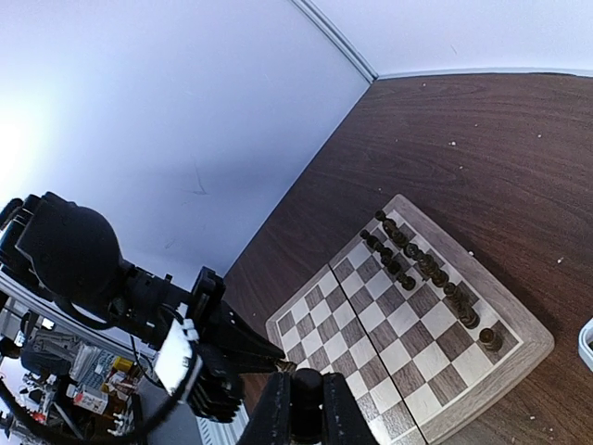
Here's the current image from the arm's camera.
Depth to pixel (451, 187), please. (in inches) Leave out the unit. 15.5
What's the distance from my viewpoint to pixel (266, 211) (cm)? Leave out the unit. 79.1
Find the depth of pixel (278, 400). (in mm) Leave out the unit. 72
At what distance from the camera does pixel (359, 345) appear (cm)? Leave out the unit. 33.6
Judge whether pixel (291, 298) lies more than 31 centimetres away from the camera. yes
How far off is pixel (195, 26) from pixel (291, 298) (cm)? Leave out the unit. 61.3
